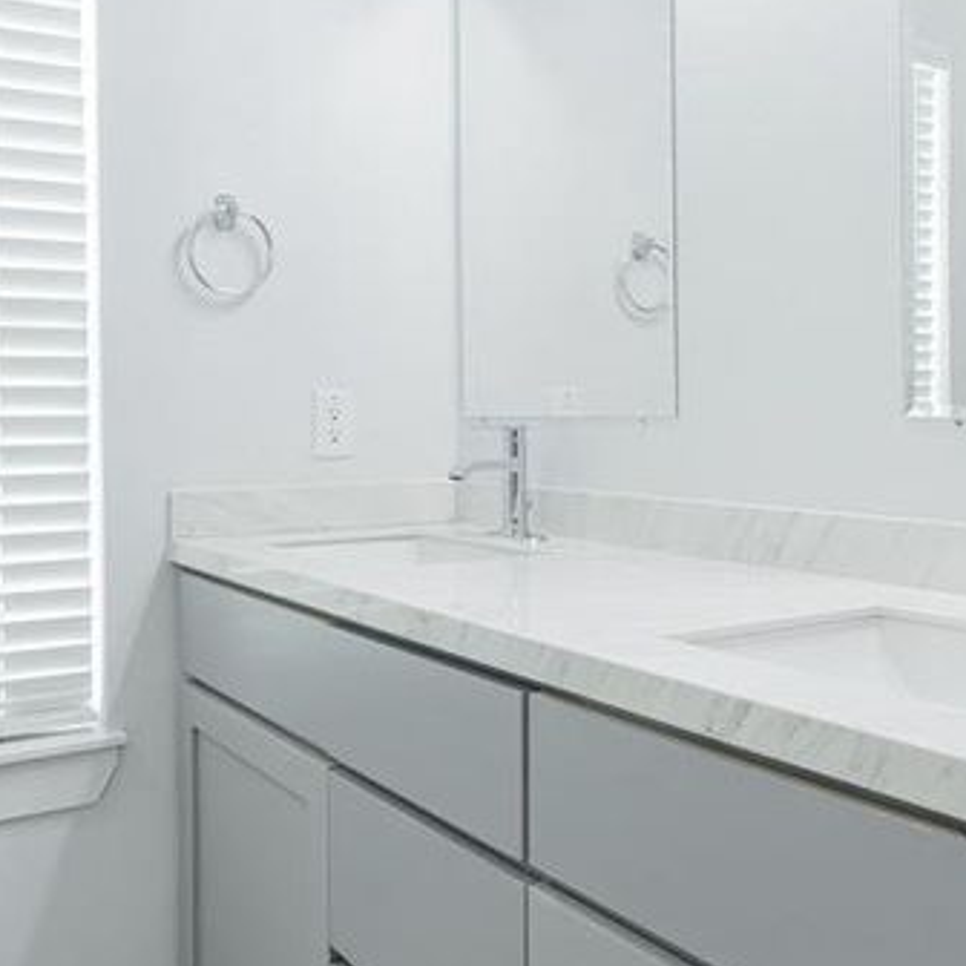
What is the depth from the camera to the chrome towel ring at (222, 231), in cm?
196.3
